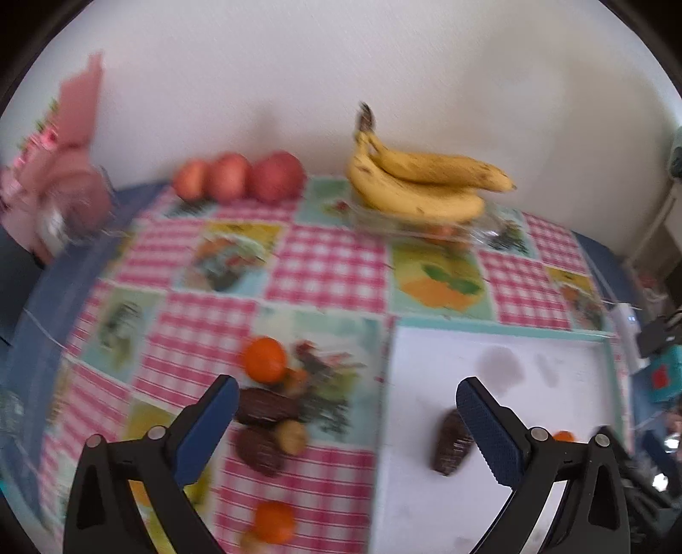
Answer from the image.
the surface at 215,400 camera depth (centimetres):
8.4
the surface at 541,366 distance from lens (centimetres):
21.7
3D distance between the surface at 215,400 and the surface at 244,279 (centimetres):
20.6
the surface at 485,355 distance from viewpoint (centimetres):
22.5
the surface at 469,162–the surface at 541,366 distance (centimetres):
24.8
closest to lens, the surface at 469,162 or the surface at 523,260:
surface at 469,162
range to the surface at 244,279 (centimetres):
27.1
